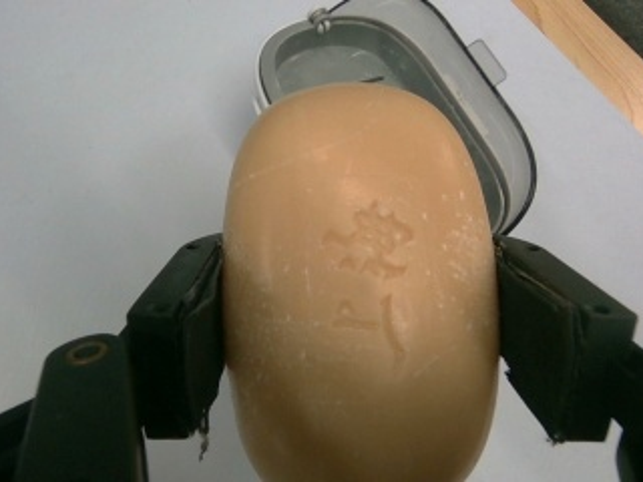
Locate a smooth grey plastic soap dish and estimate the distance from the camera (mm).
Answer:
(457, 77), 197 mm

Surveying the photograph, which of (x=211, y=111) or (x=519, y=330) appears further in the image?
(x=211, y=111)

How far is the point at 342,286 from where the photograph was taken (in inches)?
2.91

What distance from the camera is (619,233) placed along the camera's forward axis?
0.228m

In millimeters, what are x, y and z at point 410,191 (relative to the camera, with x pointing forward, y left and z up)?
(80, -16, 9)

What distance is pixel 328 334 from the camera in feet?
0.240

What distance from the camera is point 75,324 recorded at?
7.74 inches

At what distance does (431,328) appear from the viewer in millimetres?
75

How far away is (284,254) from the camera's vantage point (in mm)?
77

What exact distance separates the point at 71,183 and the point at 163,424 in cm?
18.2

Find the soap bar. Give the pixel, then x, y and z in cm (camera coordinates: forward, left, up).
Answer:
(362,280), at (7.4, -0.7, -0.7)

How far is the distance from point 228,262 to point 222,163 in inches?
5.81

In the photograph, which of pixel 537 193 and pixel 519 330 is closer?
pixel 519 330

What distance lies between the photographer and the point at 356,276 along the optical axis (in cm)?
7.4

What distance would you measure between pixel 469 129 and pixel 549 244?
0.079 metres

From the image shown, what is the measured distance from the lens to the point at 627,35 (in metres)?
1.093

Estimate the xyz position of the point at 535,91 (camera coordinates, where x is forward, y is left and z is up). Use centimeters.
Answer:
(24.7, -12.2, 8.5)

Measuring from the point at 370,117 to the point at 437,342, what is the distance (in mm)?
44

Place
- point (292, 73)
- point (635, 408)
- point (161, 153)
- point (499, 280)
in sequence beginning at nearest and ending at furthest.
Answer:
point (635, 408) < point (499, 280) < point (292, 73) < point (161, 153)
